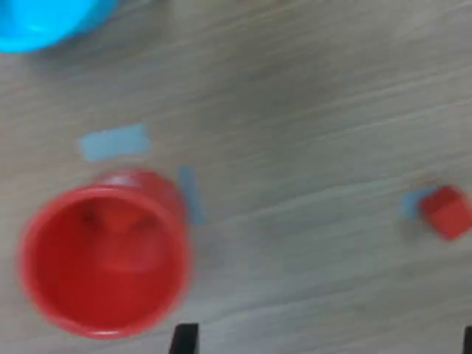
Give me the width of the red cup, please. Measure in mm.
94
